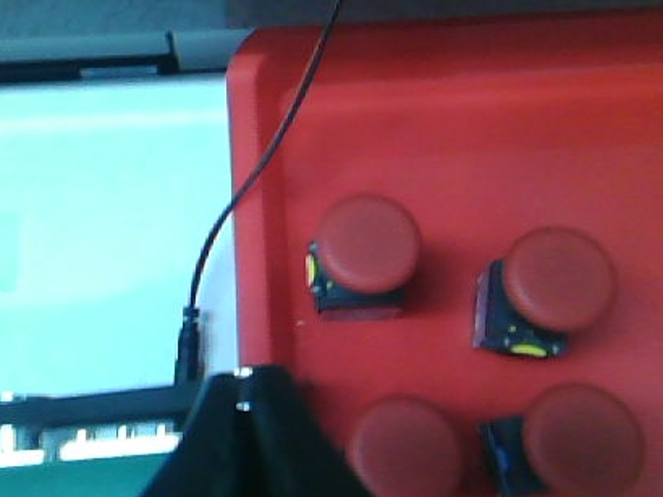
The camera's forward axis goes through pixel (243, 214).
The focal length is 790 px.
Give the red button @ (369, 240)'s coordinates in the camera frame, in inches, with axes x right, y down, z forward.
(1.8, 0.4, 11.3)
